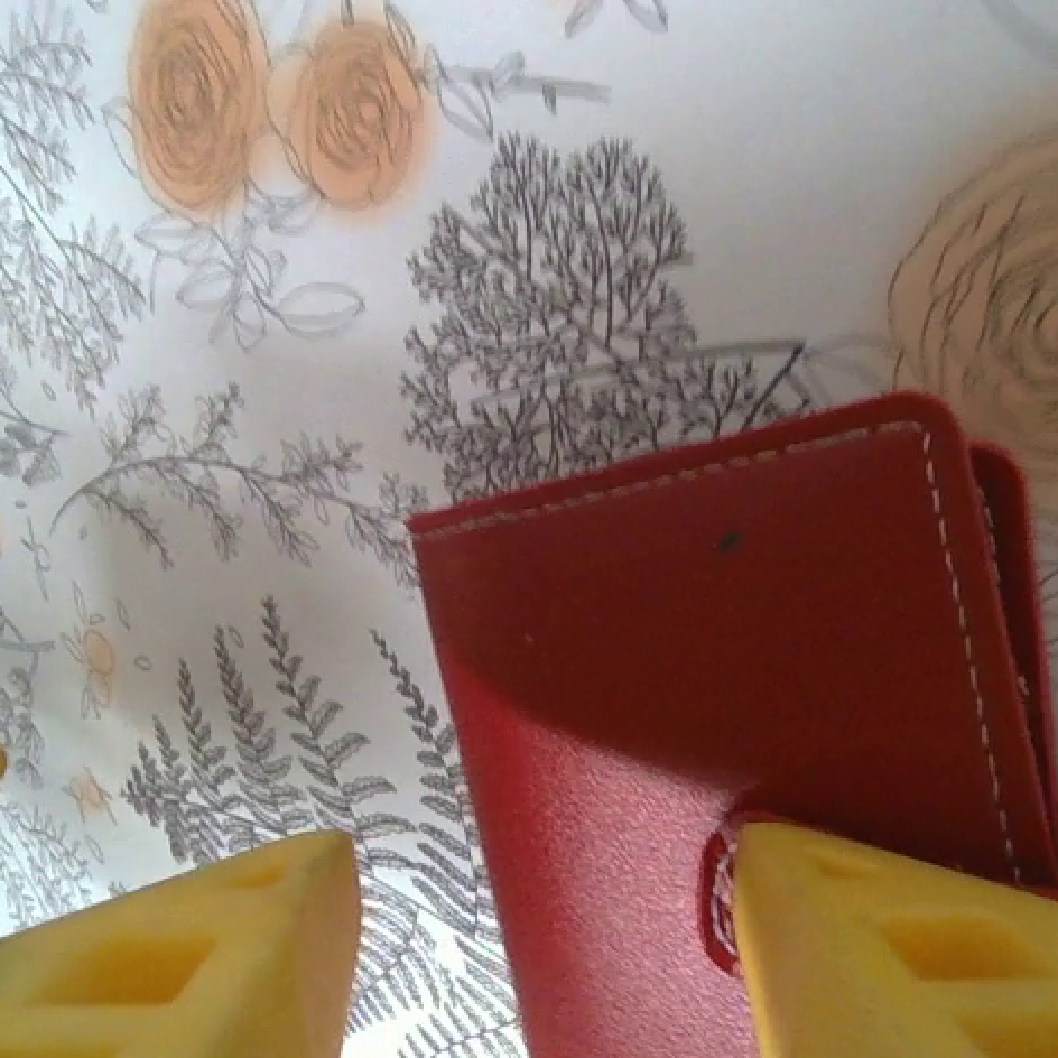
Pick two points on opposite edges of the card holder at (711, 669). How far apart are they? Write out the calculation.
Actual size ≈ 7.1 cm
Edge pixels: (475, 813), (1047, 680)
Size in pixels = √((1047 − 475)² + (813 − 680)²) = 587 px
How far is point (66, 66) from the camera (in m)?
0.175
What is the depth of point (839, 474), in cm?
8.0
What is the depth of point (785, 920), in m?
0.078
